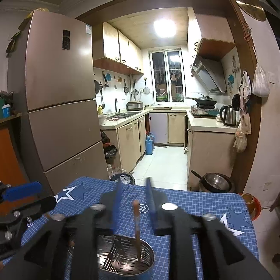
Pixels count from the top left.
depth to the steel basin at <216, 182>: 112.4 centimeters
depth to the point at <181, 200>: 42.2 centimeters
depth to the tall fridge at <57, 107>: 65.5 centimeters
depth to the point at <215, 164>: 121.7 centimeters
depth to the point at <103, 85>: 207.9 centimeters
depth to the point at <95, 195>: 47.7 centimeters
